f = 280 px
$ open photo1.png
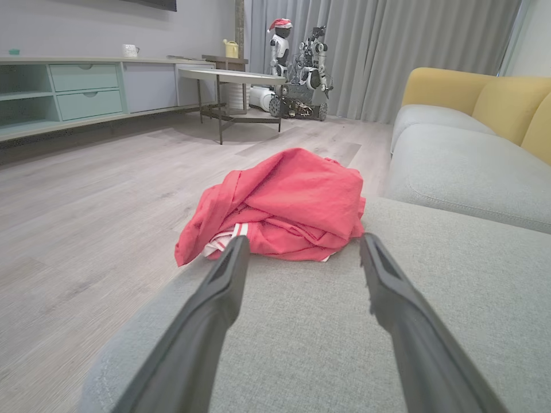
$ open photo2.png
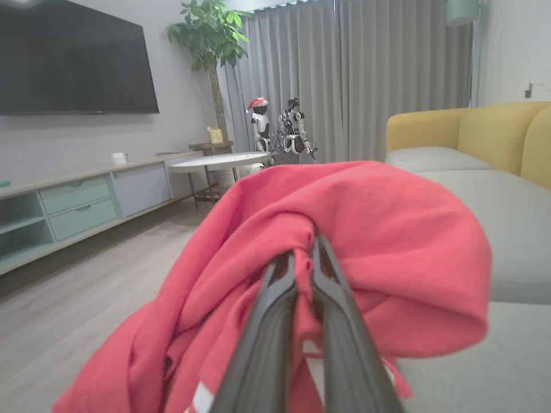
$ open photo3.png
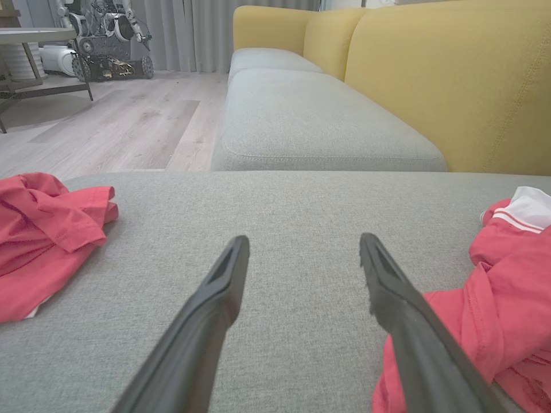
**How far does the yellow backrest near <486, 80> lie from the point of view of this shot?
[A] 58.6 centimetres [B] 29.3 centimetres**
[A]

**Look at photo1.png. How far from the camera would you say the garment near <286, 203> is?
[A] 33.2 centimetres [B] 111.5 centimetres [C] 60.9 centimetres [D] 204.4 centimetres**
[A]

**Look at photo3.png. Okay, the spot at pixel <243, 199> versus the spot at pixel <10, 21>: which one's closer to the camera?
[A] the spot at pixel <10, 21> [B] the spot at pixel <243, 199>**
[B]

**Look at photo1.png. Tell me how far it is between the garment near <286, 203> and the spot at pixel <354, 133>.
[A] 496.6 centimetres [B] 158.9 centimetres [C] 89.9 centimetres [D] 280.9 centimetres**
[D]

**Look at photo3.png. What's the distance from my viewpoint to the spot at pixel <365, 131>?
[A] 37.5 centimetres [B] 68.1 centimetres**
[B]

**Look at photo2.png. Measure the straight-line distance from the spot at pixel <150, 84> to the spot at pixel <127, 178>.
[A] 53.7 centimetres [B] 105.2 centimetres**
[B]

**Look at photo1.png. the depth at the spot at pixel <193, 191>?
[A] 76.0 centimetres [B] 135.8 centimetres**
[B]

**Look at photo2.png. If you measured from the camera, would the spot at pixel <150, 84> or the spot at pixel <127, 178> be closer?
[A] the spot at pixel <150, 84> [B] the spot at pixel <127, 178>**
[B]

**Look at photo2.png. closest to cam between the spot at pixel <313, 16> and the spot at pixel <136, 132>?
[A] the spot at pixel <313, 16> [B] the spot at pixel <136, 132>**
[B]

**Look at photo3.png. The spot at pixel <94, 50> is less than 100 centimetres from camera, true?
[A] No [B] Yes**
[A]

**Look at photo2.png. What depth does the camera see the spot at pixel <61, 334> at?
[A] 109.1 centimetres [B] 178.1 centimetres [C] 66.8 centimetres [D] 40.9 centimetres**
[A]

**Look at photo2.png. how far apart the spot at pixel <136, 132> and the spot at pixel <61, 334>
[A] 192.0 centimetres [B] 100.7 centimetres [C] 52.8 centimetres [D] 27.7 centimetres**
[A]

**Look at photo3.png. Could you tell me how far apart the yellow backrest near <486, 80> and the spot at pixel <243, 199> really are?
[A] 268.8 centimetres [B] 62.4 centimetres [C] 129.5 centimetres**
[B]

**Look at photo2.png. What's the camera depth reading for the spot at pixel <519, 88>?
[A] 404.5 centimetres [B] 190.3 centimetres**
[B]

